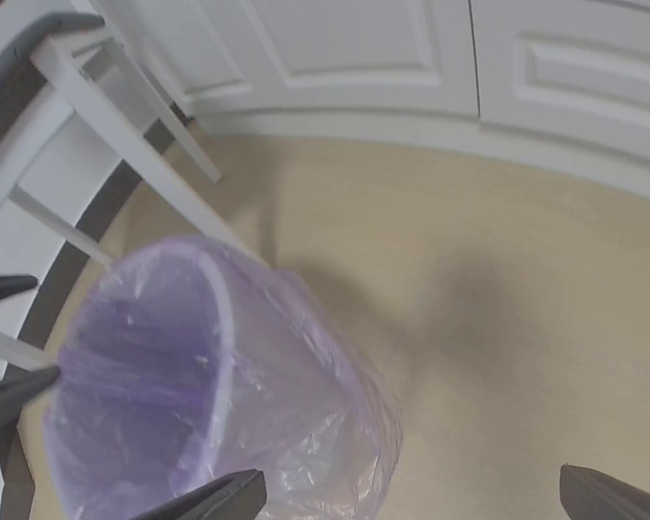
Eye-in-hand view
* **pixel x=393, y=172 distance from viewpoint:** 54.4 centimetres
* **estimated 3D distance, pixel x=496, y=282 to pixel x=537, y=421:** 17.7 centimetres
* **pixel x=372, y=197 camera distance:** 53.2 centimetres
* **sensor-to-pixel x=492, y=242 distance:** 39.5 centimetres
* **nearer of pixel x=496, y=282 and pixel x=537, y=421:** pixel x=537, y=421
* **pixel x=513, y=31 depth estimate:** 28.6 centimetres
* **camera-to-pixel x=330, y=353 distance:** 20.6 centimetres
